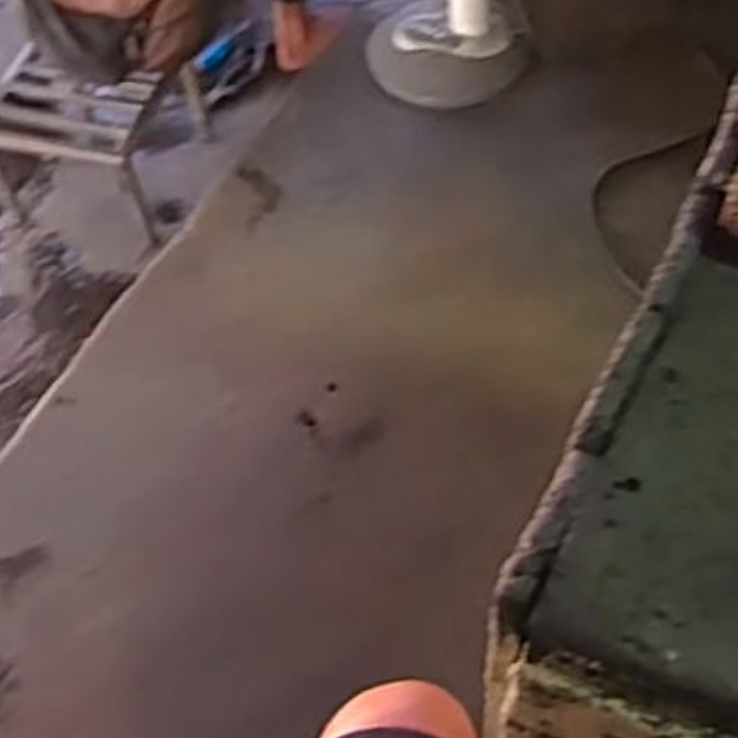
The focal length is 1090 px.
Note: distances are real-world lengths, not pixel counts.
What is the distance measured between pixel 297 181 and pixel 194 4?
454 millimetres

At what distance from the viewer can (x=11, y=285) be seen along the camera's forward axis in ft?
7.26

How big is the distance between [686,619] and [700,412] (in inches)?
4.76

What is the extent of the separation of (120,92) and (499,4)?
2.803 feet

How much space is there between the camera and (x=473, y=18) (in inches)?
80.97

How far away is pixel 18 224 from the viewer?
232.7 cm

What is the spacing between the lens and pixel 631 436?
1.815 ft

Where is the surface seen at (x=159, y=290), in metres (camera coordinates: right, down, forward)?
(-0.340, -0.122, 1.855)

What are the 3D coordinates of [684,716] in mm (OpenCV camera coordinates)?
(147, 162, 483)

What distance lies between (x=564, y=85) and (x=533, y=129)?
0.12 metres

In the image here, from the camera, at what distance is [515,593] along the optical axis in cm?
50.5

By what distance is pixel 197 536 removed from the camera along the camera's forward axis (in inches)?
59.89

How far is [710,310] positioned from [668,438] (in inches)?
3.56

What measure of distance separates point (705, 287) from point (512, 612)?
0.743 feet

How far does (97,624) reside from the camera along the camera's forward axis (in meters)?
1.43

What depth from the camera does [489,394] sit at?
1624 mm

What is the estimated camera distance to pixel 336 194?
1.94 metres

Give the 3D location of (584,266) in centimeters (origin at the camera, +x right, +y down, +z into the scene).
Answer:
(34.3, -16.0, 173.1)
